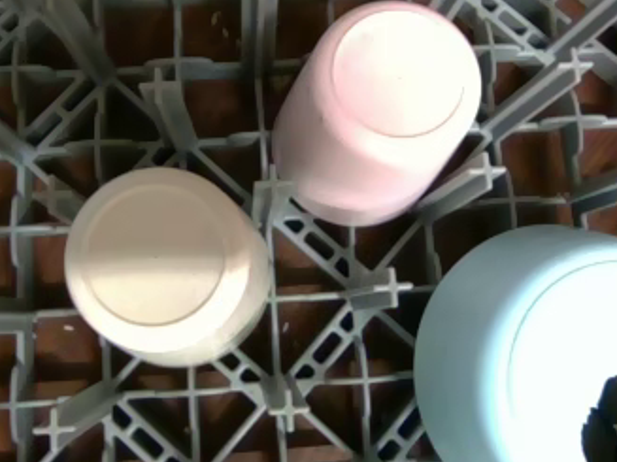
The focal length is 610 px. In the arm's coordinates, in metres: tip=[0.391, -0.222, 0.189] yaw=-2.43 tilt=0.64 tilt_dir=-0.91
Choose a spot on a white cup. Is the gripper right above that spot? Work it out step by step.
White cup: pixel (166, 264)
Where the gripper would land: (263, 377)
Error right in the image ≈ -0.031 m
Error up in the image ≈ 0.037 m
Image right, in the arm's axes = (cos(yaw), sin(yaw)) = (cos(-2.43), sin(-2.43)) = (-0.757, -0.653)
Image up, in the arm's axes = (-sin(yaw), cos(yaw)) = (0.653, -0.757)
Move = error right * image right + error up * image up = -0.031 * (-0.757, -0.653) + 0.037 * (0.653, -0.757) = (0.048, -0.008) m
New position = tip + move = (0.391, -0.222) + (0.048, -0.008) = (0.439, -0.230) m
Distance to move = sqrt(0.048^2 + (-0.008)^2) = 0.049 m
Lined up (within 0.02 m)? 0.049 >= 0.02, so no
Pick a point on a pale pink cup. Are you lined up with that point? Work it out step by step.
Pale pink cup: pixel (382, 104)
Where the gripper would land: (263, 377)
Error right in the image ≈ 0.036 m
Error up in the image ≈ 0.091 m
Image right, in the arm's axes = (cos(yaw), sin(yaw)) = (cos(-2.43), sin(-2.43)) = (-0.757, -0.653)
Image up, in the arm's axes = (-sin(yaw), cos(yaw)) = (0.653, -0.757)
Move = error right * image right + error up * image up = 0.036 * (-0.757, -0.653) + 0.091 * (0.653, -0.757) = (0.032, -0.092) m
New position = tip + move = (0.391, -0.222) + (0.032, -0.092) = (0.423, -0.314) m
Distance to move = sqrt(0.032^2 + (-0.092)^2) = 0.097 m
Lined up (within 0.02 m)? 0.097 >= 0.02, so no
